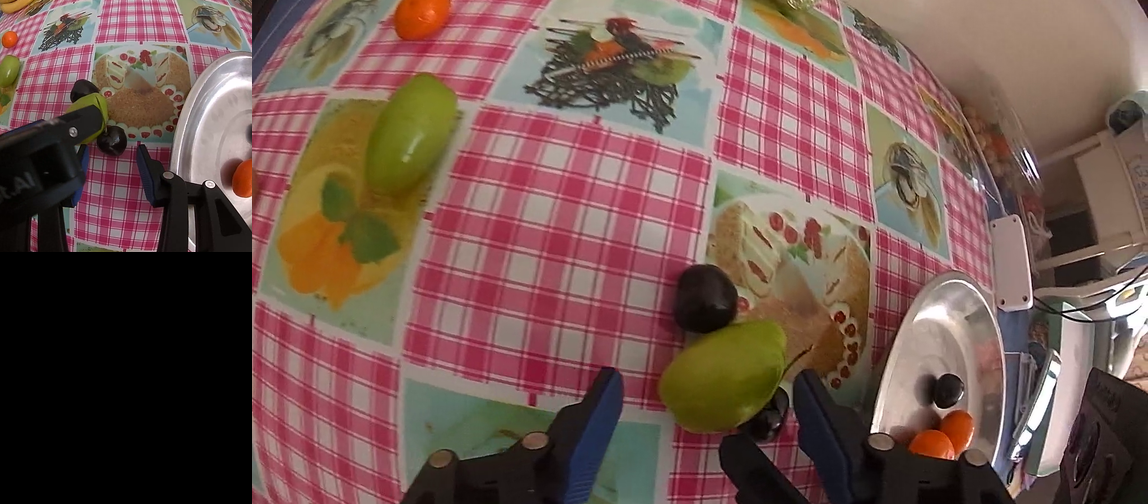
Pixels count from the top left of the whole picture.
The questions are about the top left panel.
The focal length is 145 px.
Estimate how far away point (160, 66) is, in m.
0.151
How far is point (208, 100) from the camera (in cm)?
12.2
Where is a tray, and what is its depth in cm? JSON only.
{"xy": [229, 81], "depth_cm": 11.9}
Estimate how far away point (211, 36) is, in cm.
14.5
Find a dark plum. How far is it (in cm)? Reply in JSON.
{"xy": [112, 141], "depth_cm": 12.3}
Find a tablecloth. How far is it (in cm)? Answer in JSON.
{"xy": [135, 11], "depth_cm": 17.9}
